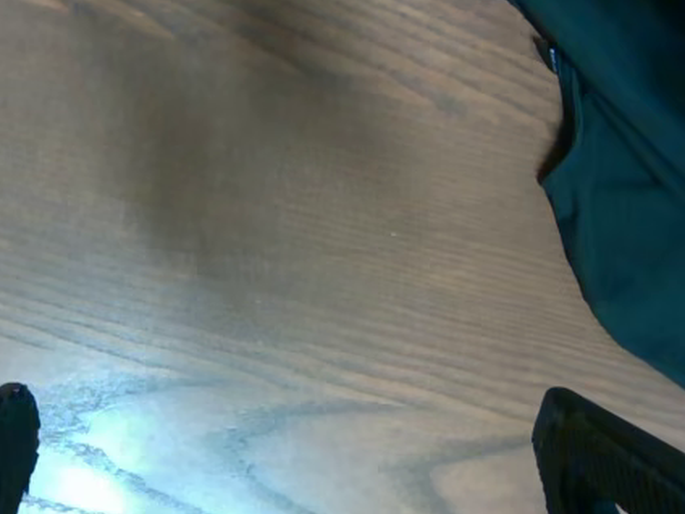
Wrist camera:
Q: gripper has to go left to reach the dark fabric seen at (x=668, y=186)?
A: No
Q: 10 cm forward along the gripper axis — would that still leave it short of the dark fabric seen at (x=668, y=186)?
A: Yes
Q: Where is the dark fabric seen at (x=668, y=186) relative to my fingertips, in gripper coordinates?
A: Right 26.4 cm, then down 5.6 cm, then forward 26.0 cm
